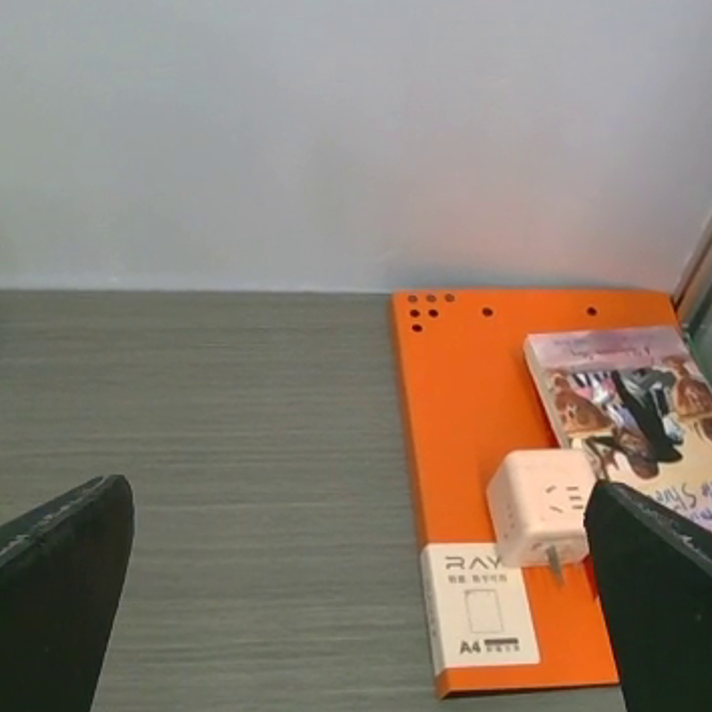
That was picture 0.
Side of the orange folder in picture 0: right.
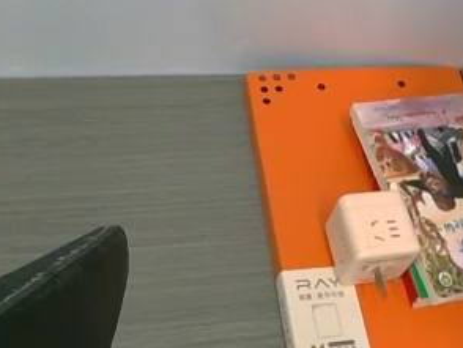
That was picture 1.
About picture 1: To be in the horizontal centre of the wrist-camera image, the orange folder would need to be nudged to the left.
